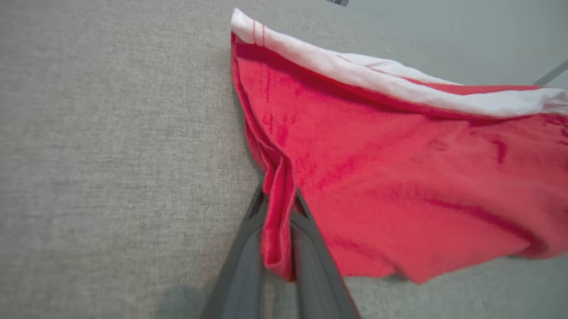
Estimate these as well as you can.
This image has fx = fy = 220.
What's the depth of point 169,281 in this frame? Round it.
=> I'd say 0.08 m.
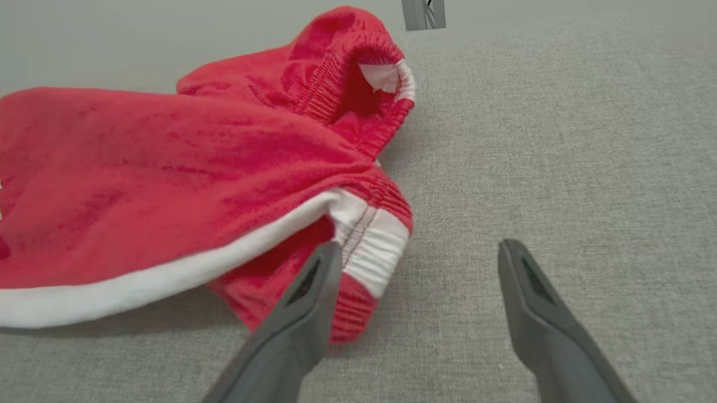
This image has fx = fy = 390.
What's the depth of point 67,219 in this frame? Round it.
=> I'd say 0.18 m.
